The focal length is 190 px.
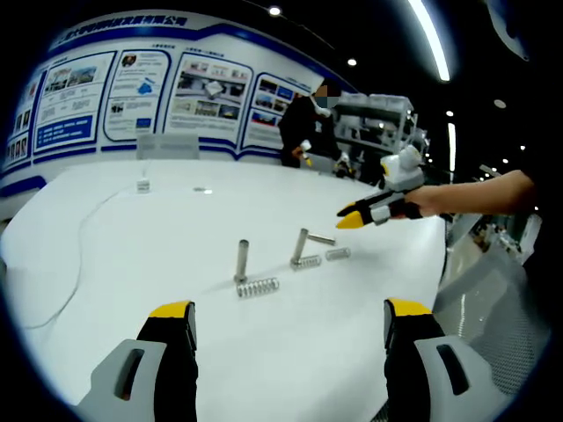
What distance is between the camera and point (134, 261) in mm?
187

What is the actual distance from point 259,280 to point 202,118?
216.3 centimetres

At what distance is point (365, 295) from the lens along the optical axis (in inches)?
9.54

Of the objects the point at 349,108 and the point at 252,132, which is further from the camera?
the point at 349,108

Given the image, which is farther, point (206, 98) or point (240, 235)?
point (206, 98)

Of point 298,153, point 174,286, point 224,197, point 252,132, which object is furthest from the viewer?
point 252,132

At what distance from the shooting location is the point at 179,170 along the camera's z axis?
2.197 ft

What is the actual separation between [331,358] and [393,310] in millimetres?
108

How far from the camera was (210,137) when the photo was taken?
6.378 feet

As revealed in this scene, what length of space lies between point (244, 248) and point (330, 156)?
161.1 cm

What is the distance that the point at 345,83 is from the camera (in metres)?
2.75

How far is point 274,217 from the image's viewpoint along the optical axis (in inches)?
17.33

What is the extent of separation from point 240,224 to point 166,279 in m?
0.20

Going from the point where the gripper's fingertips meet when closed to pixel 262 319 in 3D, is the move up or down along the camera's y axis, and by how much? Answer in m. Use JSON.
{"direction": "down", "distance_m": 0.053}

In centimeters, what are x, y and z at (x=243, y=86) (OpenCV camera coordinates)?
(-53.9, -158.7, 185.0)

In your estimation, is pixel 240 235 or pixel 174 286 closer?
pixel 174 286

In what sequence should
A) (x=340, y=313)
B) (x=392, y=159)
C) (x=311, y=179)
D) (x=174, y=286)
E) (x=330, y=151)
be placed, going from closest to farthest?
(x=174, y=286) < (x=340, y=313) < (x=392, y=159) < (x=311, y=179) < (x=330, y=151)

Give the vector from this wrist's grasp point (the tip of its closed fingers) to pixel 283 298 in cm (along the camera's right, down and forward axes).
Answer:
(-0.8, 4.3, 9.8)

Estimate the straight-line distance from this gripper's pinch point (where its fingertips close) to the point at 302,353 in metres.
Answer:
0.08

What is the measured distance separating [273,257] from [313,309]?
0.370 ft

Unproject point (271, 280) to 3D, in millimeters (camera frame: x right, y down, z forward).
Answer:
(-20, 82, 224)

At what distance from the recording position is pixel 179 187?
0.49 m

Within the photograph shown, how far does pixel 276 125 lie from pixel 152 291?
260.8 centimetres

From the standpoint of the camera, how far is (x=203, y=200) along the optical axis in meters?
0.43

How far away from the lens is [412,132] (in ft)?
7.15

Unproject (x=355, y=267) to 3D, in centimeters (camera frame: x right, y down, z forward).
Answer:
(12.4, 9.4, 31.1)

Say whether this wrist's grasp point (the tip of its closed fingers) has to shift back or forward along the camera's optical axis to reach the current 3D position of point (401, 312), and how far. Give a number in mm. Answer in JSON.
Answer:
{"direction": "back", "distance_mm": 37}
